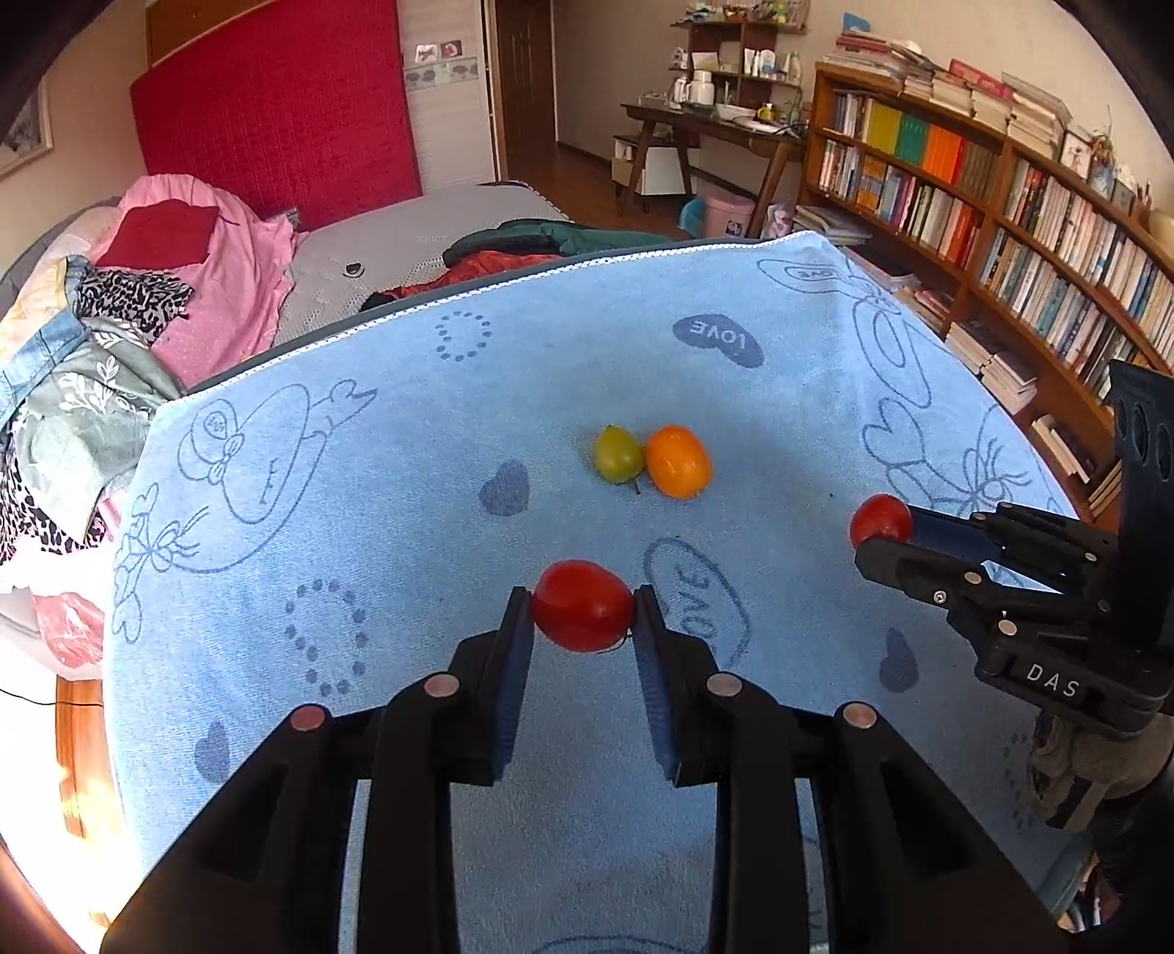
**Question:** On screen, must the orange fruit located at (678, 461) move down or up to reach the red tomato located at (579, 605)?
**Answer:** Down.

**Question:** Would a person carrying the blue towel located at (439, 439) over to the orange fruit located at (678, 461) have to move it toward the right or the left side of the photo?
**Answer:** Right.

**Question:** Do you think the green fruit located at (618, 453) is too wide for the gripper fingers if they open to 50 millimeters? Reply YES or NO.
**Answer:** NO.

**Question:** which way does the green fruit located at (618, 453) move in the image to get to the red tomato located at (579, 605), up or down?
**Answer:** Down.

**Question:** The blue towel located at (439, 439) is where the green fruit located at (618, 453) has to end up. Which way does it move, left or right?
**Answer:** Left.

